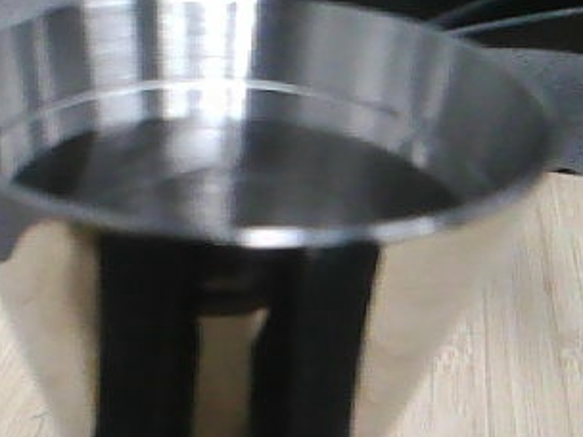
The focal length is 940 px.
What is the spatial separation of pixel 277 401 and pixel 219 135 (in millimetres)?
39

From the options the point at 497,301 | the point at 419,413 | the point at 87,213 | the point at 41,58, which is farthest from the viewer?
the point at 497,301

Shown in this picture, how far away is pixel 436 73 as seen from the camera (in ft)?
0.319

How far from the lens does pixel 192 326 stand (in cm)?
6.0

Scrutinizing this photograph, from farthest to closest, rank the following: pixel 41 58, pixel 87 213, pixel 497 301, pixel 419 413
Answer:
pixel 497 301, pixel 419 413, pixel 41 58, pixel 87 213

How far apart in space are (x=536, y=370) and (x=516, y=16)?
8.6 centimetres

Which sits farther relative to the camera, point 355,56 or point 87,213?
point 355,56

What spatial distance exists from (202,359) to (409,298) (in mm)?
15

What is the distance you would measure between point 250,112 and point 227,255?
46 millimetres

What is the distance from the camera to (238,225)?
0.094 metres

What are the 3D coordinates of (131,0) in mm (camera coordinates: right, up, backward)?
(-16, 22, -94)

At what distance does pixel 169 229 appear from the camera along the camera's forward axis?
0.181ft

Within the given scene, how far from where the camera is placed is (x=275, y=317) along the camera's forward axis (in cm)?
6.0

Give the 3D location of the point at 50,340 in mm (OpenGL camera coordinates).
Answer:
(-18, -9, -68)

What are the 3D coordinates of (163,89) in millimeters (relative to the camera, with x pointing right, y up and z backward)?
(-13, 13, -98)

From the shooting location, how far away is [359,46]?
0.328 feet

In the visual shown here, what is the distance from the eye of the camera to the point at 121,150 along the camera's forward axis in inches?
3.74

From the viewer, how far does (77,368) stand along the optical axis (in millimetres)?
68

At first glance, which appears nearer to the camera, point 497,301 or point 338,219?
point 338,219

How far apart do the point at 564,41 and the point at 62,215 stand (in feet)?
0.482

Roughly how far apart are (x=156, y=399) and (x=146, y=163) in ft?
0.116

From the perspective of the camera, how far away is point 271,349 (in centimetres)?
6.3

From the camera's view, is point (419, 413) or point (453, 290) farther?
point (419, 413)
